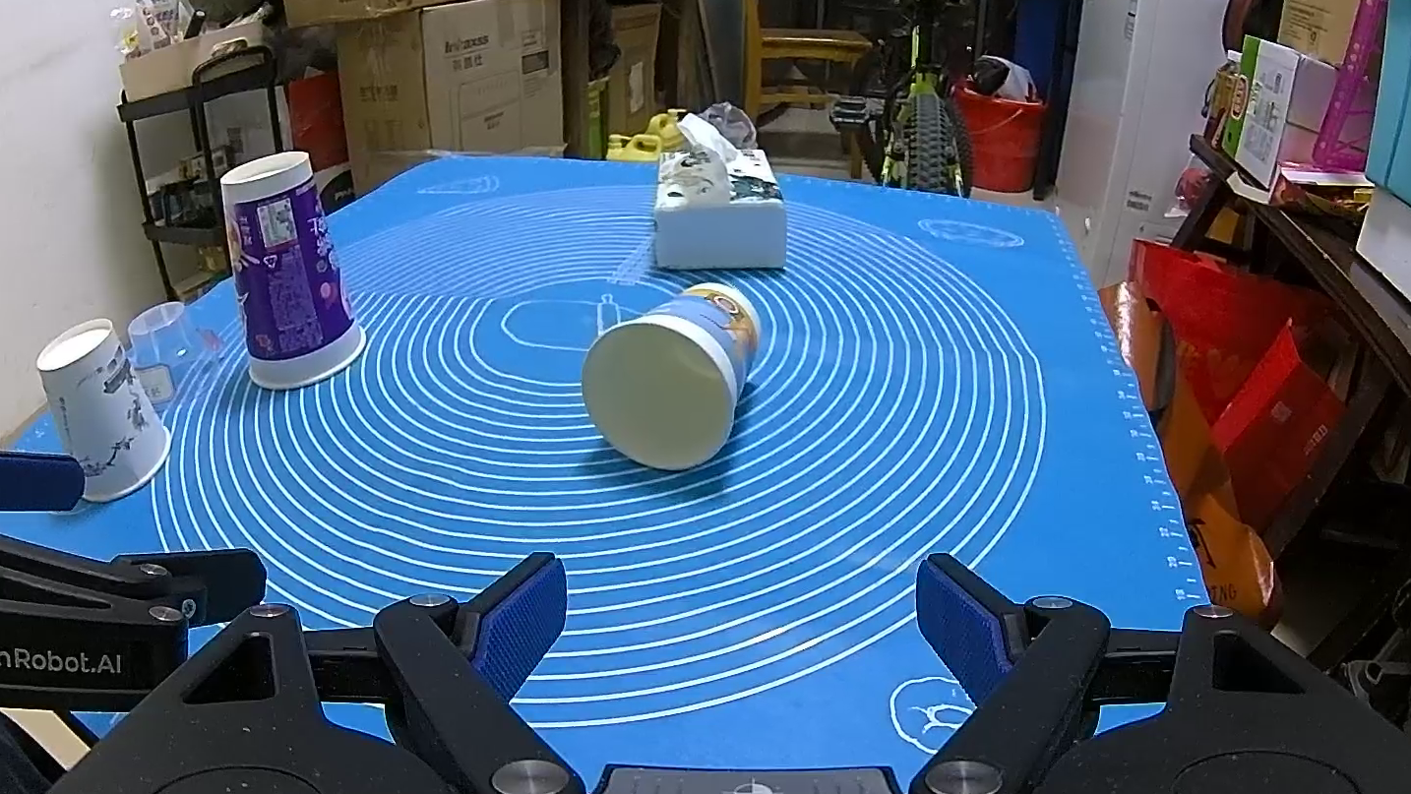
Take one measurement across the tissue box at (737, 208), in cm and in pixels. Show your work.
Real size ≈ 8.7 cm
Edges: (653, 210), (784, 208)
Size in the image = √((784 − 653)² + (210 − 208)²) = 131 px
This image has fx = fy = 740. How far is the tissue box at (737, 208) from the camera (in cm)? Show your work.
Depth = focal length × real size ÷ size in the image = 740 × 8.7 ÷ 131 = 49.1 cm
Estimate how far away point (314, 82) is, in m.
1.087
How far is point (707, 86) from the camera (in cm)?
211.9
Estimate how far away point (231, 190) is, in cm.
31.1
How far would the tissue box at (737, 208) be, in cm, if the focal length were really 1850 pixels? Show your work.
Depth = focal length × real size ÷ size in the image = 1850 × 8.7 ÷ 131 = 122.9 cm
